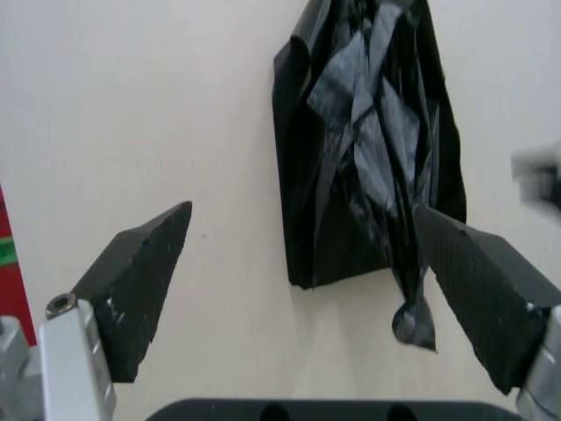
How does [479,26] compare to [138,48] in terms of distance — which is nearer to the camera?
[138,48]

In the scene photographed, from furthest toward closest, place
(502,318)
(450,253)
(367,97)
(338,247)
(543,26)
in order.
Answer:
(543,26), (338,247), (367,97), (450,253), (502,318)

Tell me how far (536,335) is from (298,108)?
0.38 m

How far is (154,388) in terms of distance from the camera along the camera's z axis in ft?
1.61

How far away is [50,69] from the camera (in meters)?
0.41

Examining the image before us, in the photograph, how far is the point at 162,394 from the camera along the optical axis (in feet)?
1.62

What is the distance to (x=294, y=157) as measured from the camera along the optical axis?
1.446ft

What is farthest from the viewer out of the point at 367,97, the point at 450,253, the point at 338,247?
the point at 338,247

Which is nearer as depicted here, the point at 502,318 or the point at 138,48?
the point at 502,318

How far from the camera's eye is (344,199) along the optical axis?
44.9cm

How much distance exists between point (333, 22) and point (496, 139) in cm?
39.8

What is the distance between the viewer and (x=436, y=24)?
510 mm

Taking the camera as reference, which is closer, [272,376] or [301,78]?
[301,78]

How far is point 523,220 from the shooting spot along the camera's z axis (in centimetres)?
60.0

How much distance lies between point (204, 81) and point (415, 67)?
30.5cm

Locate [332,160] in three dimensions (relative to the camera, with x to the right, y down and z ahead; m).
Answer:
(0.082, -0.060, 0.435)

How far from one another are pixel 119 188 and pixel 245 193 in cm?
19.8

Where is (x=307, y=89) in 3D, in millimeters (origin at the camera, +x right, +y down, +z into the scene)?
(42, -137, 419)

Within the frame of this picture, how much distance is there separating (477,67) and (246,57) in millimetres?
438

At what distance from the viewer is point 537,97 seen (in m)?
0.57

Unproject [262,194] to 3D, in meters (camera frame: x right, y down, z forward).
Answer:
(-0.028, -0.024, 0.487)

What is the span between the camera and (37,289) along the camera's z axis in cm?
43.8

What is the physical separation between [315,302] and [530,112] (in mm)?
523
